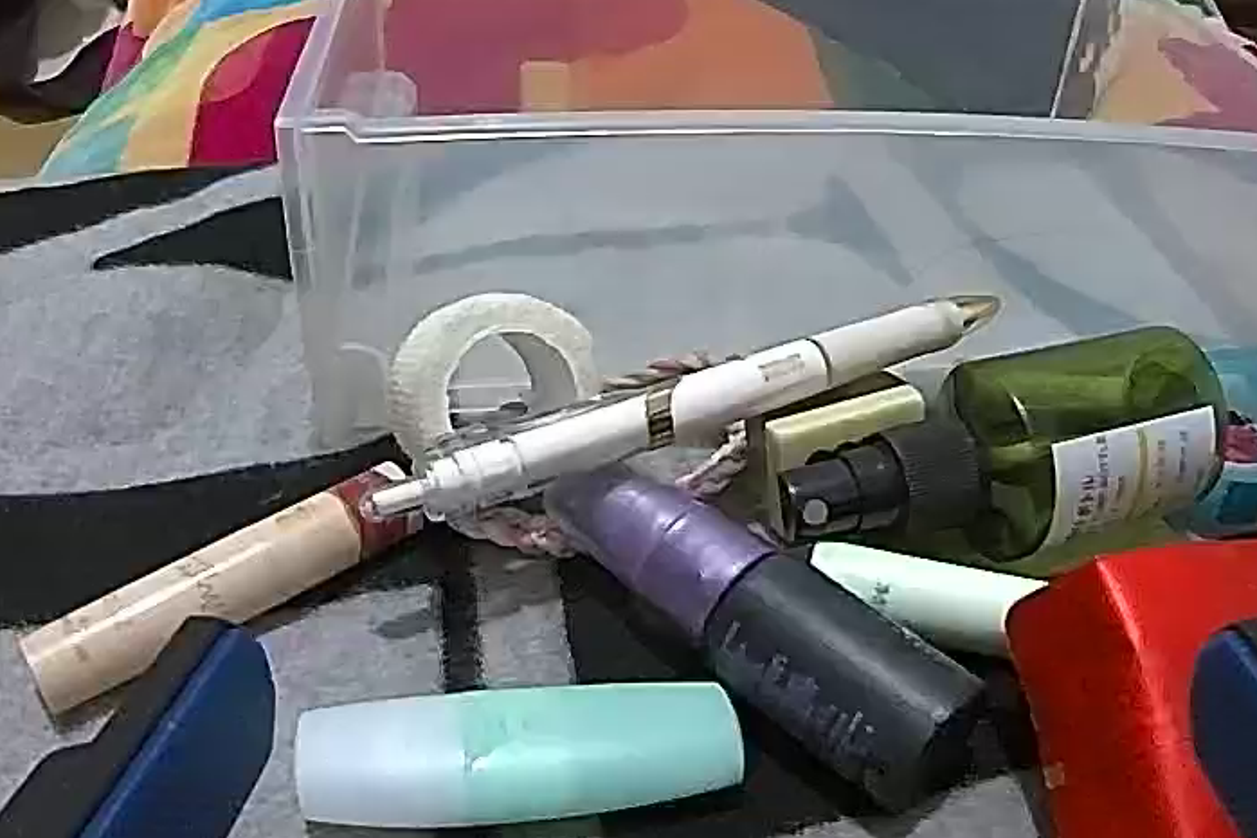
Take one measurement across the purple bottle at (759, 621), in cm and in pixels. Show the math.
Real size ≈ 2.4 cm
Opposite edges: (719, 678), (802, 563)
Size in the image = √((802 - 719)² + (678 - 563)²) = 142 px
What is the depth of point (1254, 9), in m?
2.182
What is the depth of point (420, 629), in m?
0.193
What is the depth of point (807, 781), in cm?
17.4
